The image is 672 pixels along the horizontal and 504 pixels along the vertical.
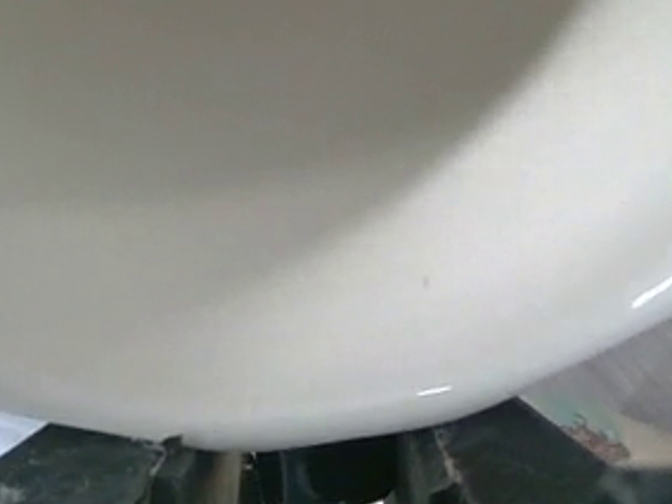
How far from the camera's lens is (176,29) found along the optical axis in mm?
121

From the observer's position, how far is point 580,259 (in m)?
0.100

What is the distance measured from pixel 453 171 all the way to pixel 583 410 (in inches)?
16.92

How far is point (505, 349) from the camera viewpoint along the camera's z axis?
3.84 inches

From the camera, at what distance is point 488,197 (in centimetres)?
10.9

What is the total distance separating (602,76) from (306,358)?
0.043 m

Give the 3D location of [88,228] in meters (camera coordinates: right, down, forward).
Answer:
(-0.026, -0.003, 0.108)

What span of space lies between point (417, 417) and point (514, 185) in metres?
0.028

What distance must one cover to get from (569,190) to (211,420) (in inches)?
1.67

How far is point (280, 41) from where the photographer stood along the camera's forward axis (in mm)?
123

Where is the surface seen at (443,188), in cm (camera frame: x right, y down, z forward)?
(1.2, -0.7, 11.1)

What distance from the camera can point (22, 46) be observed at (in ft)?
0.372

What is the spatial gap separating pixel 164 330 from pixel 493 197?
0.121 feet

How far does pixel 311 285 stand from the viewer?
10.8cm

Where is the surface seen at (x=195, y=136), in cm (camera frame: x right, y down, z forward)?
(-1.6, -1.3, 11.7)

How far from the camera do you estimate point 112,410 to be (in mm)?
94

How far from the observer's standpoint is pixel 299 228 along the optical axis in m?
0.111

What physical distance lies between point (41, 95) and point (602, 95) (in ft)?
0.200
